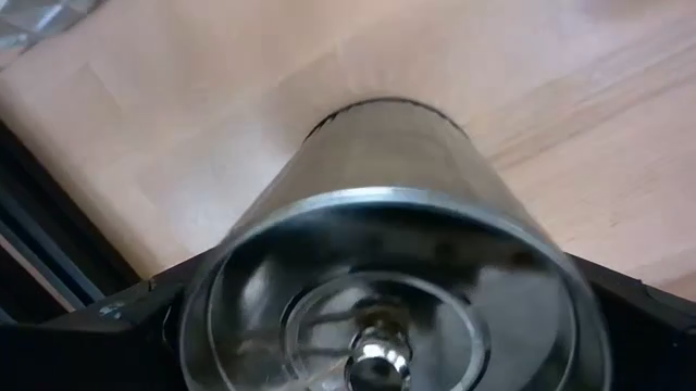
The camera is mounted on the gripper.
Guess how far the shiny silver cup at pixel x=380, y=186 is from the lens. ~0.055 m
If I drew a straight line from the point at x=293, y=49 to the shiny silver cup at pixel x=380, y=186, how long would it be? ~0.098 m
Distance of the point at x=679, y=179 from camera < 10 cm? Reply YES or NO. NO
